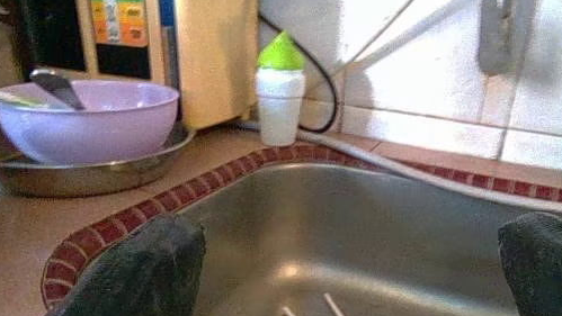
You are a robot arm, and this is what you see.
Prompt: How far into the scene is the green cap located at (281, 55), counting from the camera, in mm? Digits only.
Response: 462

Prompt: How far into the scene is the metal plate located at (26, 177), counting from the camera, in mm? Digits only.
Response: 318

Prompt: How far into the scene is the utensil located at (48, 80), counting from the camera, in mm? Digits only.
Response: 320

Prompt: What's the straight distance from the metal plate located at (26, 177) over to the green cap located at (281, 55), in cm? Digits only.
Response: 25.7

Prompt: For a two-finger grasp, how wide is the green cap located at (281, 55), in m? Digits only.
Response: 0.038

